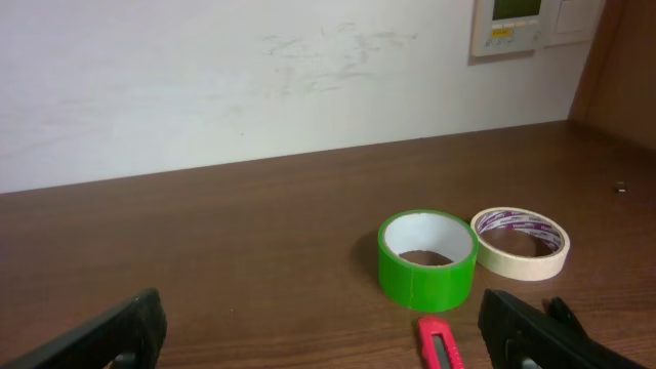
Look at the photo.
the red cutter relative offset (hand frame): right by 8.8cm, then down by 15.2cm, then forward by 10.5cm
